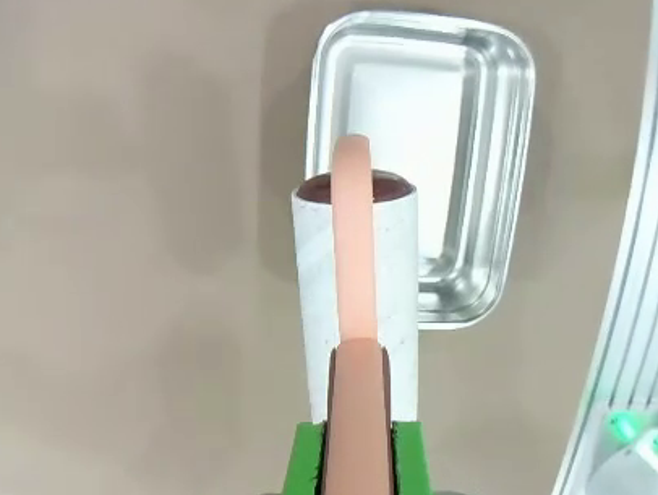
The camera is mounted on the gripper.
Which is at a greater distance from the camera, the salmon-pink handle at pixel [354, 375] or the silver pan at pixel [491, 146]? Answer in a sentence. The silver pan is further away.
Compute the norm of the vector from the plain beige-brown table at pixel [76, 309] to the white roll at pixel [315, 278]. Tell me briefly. Around 10.6 inches, point to point.
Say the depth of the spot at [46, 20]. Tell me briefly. Close to 13.1 inches.
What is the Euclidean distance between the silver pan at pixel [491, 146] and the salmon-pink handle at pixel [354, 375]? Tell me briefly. Best guess: 10.3 inches.
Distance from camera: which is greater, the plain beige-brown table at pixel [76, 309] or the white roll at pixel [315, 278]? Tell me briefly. Probably the plain beige-brown table.
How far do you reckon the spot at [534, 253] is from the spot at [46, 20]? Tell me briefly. Just about 14.7 inches.
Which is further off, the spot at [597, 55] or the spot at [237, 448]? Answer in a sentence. The farther one is the spot at [237, 448].
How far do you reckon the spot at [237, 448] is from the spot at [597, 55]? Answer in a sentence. It's about 15.7 inches.
